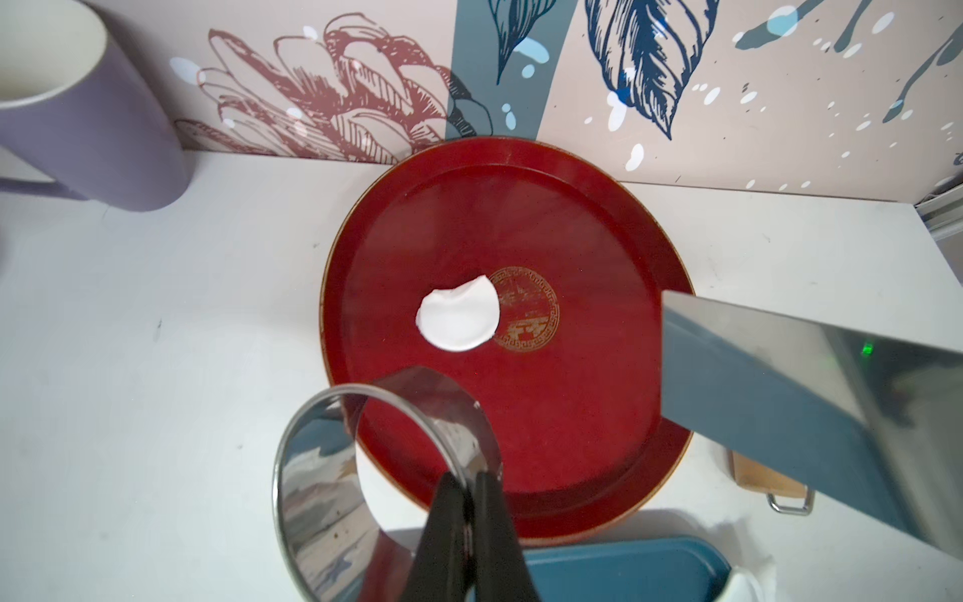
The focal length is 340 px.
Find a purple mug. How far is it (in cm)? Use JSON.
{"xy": [94, 129], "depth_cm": 19.3}
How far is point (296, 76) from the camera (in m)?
0.255
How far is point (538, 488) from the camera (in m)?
0.236
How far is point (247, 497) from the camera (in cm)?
20.9
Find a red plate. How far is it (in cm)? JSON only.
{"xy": [521, 218], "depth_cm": 31.8}
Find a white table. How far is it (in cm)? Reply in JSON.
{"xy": [155, 365], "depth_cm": 22.6}
